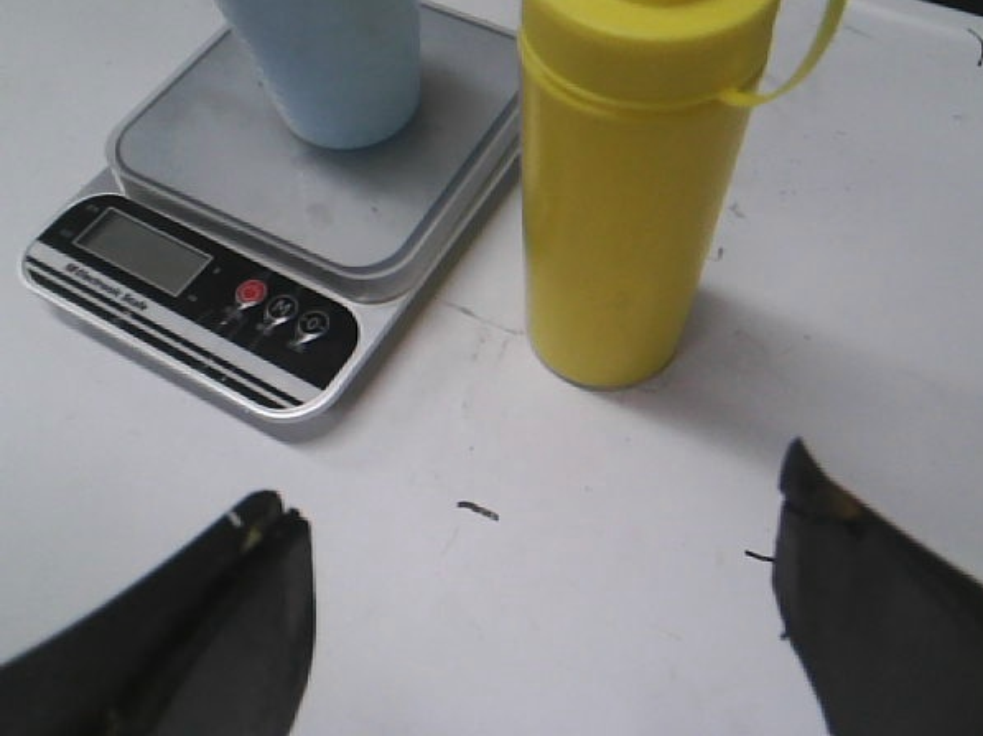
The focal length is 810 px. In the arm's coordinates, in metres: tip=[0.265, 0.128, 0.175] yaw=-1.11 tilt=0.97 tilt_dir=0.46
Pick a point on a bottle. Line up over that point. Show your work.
Bottle: at (646, 40)
Spot straight below the gripper: (544, 730)
Offset right in the picture: about 0.025 m
Offset up in the picture: about 0.109 m
Picture right, in the arm's axes = (cos(yaw), sin(yaw)) = (cos(-1.11), sin(-1.11)) = (0.445, -0.896)
Picture up, in the arm's axes = (-sin(yaw), cos(yaw)) = (0.896, 0.445)
Move = offset right * picture right + offset up * picture up = 0.025 * (0.445, -0.896) + 0.109 * (0.896, 0.445) = (0.109, 0.026) m
Goal = tip + move = (0.265, 0.128) + (0.109, 0.026) = (0.374, 0.154) m
Length of the move = sqrt(0.109^2 + 0.026^2) = 0.112 m
Lined up before the move (within 0.02 m)? 0.112 >= 0.02, so no
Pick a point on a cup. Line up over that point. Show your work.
Cup: at (323, 15)
Spot straight below the gripper: (544, 730)
Offset right in the picture: about -0.064 m
Offset up in the picture: about 0.187 m
Picture right, in the arm's axes = (cos(yaw), sin(yaw)) = (cos(-1.11), sin(-1.11)) = (0.445, -0.896)
Picture up, in the arm's axes = (-sin(yaw), cos(yaw)) = (0.896, 0.445)
Move = offset right * picture right + offset up * picture up = -0.064 * (0.445, -0.896) + 0.187 * (0.896, 0.445) = (0.139, 0.141) m
Goal = tip + move = (0.265, 0.128) + (0.139, 0.141) = (0.404, 0.269) m
Length of the move = sqrt(0.139^2 + 0.141^2) = 0.198 m
Lined up before the move (within 0.02 m)? 0.198 >= 0.02, so no
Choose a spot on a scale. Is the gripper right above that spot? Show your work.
Scale: at (251, 257)
Spot straight below the gripper: (544, 730)
Offset right in the picture: about -0.110 m
Offset up in the picture: about 0.163 m
Picture right, in the arm's axes = (cos(yaw), sin(yaw)) = (cos(-1.11), sin(-1.11)) = (0.445, -0.896)
Picture up, in the arm's axes = (-sin(yaw), cos(yaw)) = (0.896, 0.445)
Move = offset right * picture right + offset up * picture up = -0.110 * (0.445, -0.896) + 0.163 * (0.896, 0.445) = (0.097, 0.171) m
Goal = tip + move = (0.265, 0.128) + (0.097, 0.171) = (0.362, 0.299) m
Length of the move = sqrt(0.097^2 + 0.171^2) = 0.197 m
Lined up (within 0.02 m)? 0.197 >= 0.02, so no
